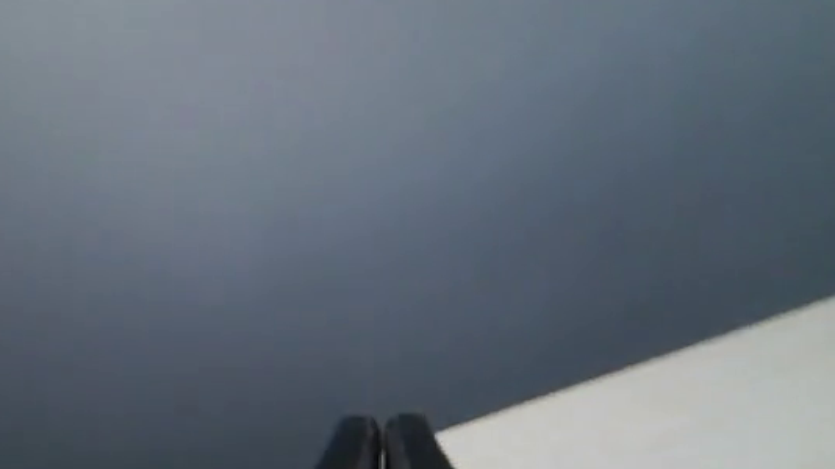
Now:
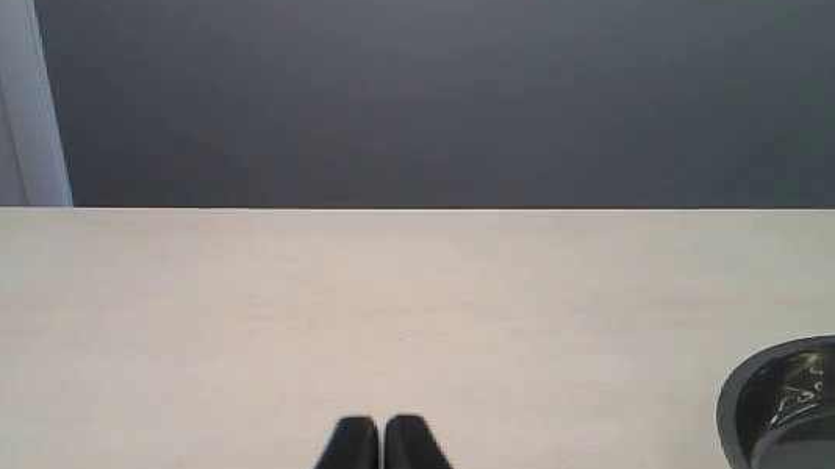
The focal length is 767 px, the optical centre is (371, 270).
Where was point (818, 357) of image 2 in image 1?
out of view
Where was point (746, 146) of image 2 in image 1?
[619, 281]
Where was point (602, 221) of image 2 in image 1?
[483, 458]
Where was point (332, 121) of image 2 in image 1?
[183, 379]
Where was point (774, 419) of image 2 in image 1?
out of view
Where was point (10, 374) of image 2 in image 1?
out of view
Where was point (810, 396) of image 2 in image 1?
out of view
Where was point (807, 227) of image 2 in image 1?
[696, 409]
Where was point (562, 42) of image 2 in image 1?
[399, 240]
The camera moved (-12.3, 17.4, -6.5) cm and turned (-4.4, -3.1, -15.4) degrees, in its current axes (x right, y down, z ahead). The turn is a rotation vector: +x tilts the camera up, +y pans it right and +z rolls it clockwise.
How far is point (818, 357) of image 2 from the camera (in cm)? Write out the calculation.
Same point in image 1: out of view, so can't triangulate
Depth by eye ≈ 44.8 cm
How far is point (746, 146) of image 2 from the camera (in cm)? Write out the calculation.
Same point in image 1: (619, 281)
Lens distortion: small
Without the rotation = (619, 281) rotated by (4.4, 3.1, 15.4) degrees = (661, 295)
Disparity in y = 295 − 146 = 149 px
Pixels from centre = 295 − 270 = 25 px
Depth = (focal length × move down − pixels from centre × move ahead) ÷ disparity = (767 × 17.4 − 25 × (-6.5)) ÷ 149 = (13345.8 − (-162.5)) ÷ 149 = 13508.3 ÷ 149 = 90.7 cm
